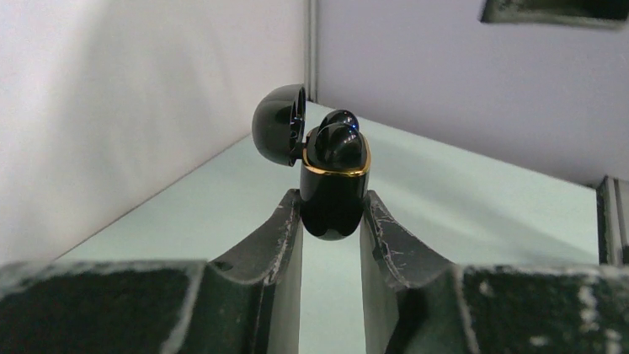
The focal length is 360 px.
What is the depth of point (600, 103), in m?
0.694
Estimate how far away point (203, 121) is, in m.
0.711
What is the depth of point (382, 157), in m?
0.785
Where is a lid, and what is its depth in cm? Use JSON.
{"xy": [279, 114], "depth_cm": 11.5}
